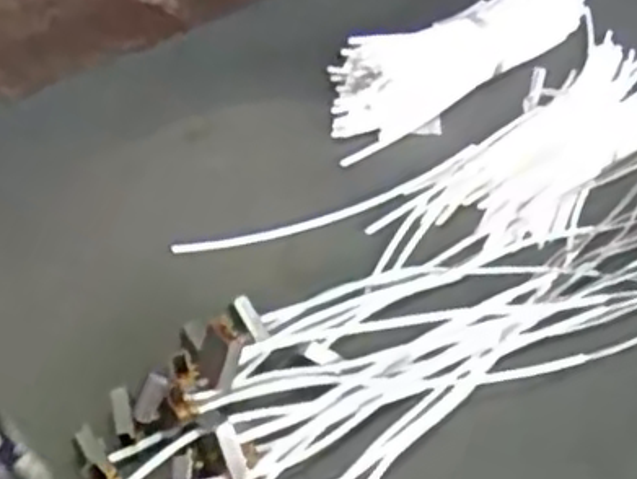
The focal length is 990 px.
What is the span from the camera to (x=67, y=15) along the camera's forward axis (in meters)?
2.071

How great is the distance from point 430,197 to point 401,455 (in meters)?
0.233

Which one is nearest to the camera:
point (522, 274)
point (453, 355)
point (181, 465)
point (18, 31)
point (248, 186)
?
point (181, 465)

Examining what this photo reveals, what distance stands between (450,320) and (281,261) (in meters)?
0.153

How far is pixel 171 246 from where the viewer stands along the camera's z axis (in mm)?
706

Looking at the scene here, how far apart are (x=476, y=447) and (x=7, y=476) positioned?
308 millimetres

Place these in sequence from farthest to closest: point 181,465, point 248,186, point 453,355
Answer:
point 248,186
point 453,355
point 181,465

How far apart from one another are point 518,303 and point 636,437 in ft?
0.349

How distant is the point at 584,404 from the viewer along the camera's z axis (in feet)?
1.962

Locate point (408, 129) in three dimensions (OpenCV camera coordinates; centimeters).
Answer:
(7.4, -9.0, 80.9)

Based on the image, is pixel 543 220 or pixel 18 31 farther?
pixel 18 31

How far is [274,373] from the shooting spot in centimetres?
58.8

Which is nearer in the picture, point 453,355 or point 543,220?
point 453,355

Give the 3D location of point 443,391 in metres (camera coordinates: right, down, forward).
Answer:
(0.074, 0.090, 0.587)

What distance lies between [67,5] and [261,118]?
141.8 centimetres

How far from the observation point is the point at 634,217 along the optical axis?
720 mm

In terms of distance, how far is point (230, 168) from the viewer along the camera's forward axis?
77.2 centimetres

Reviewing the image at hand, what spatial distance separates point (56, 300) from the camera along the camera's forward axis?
2.266ft

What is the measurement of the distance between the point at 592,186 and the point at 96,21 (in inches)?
60.00

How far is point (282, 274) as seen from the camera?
0.702 metres

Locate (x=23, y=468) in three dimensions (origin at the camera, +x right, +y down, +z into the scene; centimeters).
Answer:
(-10.2, 7.9, 35.0)

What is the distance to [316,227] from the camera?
72.6 centimetres

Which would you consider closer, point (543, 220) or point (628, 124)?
point (543, 220)
